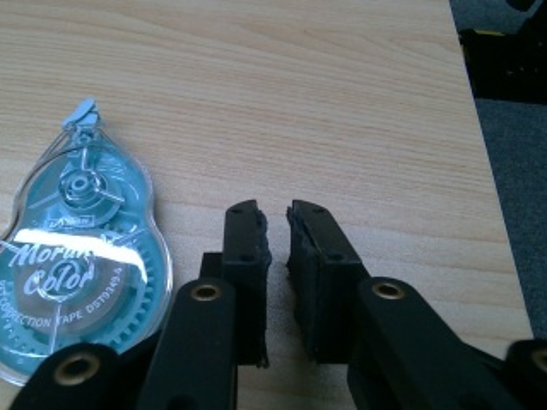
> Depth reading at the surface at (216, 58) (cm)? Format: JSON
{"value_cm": 16.8}
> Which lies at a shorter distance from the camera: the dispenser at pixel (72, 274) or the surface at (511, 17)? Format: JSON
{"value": "dispenser at pixel (72, 274)"}
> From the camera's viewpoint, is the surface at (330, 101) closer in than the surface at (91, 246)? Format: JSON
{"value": false}
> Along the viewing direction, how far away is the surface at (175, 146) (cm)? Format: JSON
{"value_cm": 13.9}
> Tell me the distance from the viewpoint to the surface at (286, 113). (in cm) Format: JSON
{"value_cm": 15.2}
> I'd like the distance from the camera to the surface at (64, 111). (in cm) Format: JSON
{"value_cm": 14.4}
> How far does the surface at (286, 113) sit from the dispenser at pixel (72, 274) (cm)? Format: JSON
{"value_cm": 10.0}
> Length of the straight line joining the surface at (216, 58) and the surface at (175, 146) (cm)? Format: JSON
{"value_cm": 5.4}
